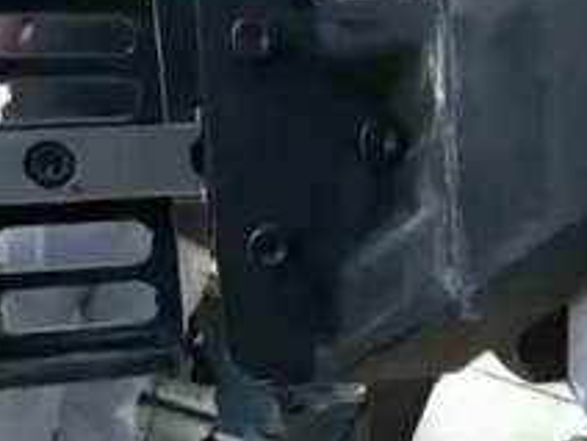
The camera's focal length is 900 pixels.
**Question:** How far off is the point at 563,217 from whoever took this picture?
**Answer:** 7.1 cm

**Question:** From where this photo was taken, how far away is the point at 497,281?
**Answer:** 8.1 cm

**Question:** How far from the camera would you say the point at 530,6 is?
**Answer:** 7.4 cm

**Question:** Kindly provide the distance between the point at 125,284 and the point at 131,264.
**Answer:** 0.3 cm

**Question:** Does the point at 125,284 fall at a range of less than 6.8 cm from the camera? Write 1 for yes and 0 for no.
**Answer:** 0

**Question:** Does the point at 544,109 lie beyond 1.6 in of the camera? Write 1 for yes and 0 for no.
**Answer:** 1

